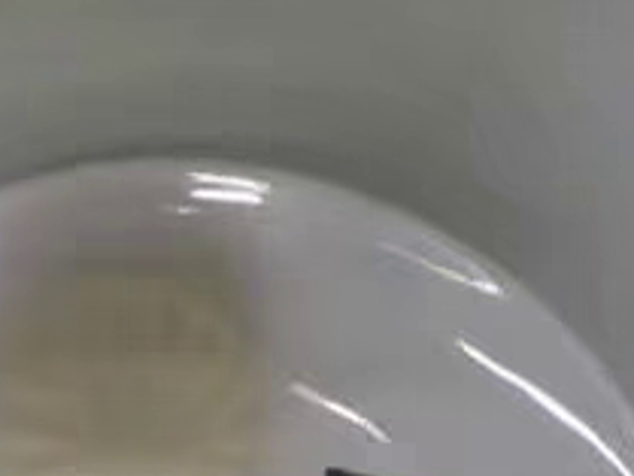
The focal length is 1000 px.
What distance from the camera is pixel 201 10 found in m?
0.30

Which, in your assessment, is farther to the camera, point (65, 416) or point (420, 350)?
point (420, 350)

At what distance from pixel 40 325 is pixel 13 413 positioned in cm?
2.6

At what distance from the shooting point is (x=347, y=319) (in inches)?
11.55

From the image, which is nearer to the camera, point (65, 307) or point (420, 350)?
point (65, 307)

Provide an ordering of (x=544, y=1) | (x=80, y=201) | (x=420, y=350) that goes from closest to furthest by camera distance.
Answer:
(x=80, y=201) < (x=420, y=350) < (x=544, y=1)

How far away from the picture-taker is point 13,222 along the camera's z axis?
0.855 feet

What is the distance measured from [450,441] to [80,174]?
0.432 feet

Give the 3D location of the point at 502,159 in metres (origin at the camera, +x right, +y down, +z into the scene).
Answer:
(0.054, -0.024, 0.327)

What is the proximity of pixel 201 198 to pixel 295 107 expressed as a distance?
0.05m

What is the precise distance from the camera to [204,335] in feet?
0.93

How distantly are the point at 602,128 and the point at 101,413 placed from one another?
179mm

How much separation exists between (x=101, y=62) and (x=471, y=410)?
14.8 centimetres

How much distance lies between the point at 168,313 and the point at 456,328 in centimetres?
8.2

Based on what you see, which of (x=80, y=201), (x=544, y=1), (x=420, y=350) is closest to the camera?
(x=80, y=201)

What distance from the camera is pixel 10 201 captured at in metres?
0.26

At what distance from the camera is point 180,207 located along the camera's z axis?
276 millimetres

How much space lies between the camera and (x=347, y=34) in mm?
315

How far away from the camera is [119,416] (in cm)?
27.7

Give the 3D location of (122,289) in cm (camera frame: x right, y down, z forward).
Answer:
(-5.4, 1.4, 27.5)

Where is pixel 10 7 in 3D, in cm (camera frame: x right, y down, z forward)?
(-9.0, -6.8, 28.4)

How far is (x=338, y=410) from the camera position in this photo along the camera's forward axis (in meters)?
0.30
